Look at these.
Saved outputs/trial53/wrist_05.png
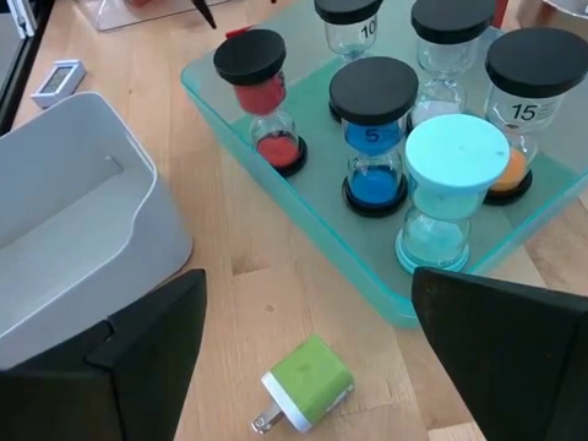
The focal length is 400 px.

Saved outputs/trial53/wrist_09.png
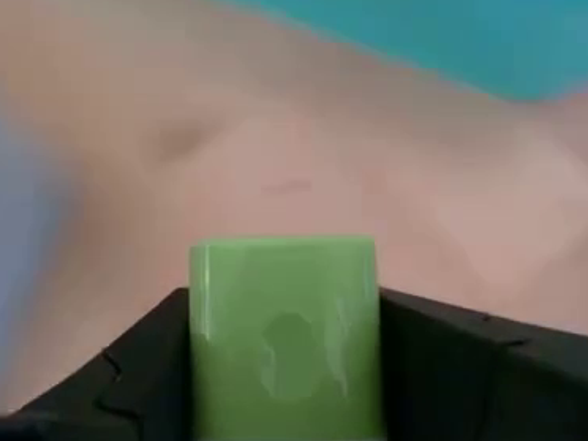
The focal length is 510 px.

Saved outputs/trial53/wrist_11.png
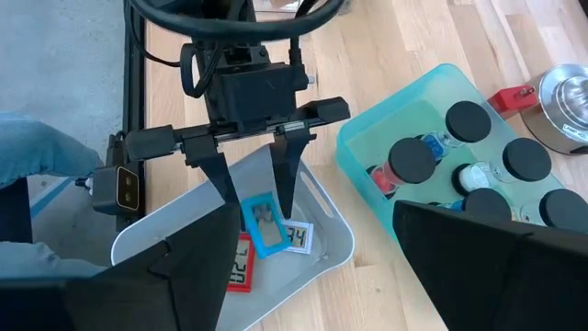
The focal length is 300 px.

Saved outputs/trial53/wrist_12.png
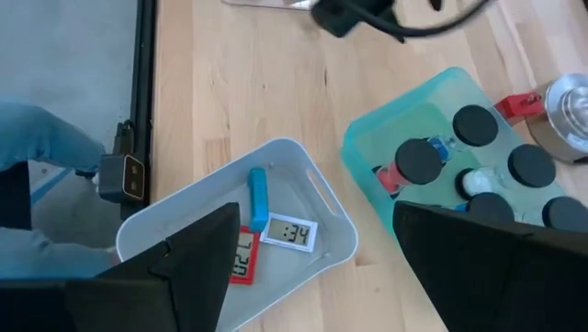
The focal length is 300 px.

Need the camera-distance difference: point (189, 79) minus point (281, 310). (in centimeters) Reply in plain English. Point (189, 79) is 7.1 cm farther back.
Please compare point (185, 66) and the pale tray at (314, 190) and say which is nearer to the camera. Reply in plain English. Should be the pale tray at (314, 190).
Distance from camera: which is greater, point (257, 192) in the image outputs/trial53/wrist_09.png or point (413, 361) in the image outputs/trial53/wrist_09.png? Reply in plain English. It would be point (257, 192) in the image outputs/trial53/wrist_09.png.
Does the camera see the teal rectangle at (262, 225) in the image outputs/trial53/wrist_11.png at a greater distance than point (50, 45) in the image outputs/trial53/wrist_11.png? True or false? False
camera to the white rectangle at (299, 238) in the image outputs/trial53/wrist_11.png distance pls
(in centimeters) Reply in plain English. Roughly 34.2 cm from the viewpoint.
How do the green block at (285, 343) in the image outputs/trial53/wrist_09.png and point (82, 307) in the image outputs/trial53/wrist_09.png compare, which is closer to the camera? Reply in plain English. Pretty sure it's the green block at (285, 343) in the image outputs/trial53/wrist_09.png.
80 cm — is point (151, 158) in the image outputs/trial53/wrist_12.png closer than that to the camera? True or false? True
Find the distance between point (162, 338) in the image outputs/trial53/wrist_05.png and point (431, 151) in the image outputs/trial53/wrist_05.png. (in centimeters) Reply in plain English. Looks like 14.9 cm.
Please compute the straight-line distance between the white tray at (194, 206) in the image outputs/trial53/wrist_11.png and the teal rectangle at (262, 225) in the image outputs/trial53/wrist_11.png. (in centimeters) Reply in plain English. Roughly 7.6 cm.
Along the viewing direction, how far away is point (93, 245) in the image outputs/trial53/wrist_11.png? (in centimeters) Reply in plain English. That's 103.7 cm.
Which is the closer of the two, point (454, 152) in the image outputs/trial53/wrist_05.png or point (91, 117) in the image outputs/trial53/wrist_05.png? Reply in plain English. Should be point (454, 152) in the image outputs/trial53/wrist_05.png.
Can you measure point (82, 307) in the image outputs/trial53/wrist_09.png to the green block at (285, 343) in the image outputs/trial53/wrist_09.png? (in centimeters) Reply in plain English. Around 10.7 cm, point to point.
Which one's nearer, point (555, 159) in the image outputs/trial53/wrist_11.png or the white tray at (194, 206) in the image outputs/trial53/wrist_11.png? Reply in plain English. Pretty sure it's the white tray at (194, 206) in the image outputs/trial53/wrist_11.png.
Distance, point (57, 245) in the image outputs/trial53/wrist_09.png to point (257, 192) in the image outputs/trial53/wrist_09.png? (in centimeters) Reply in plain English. 6.9 cm or so.
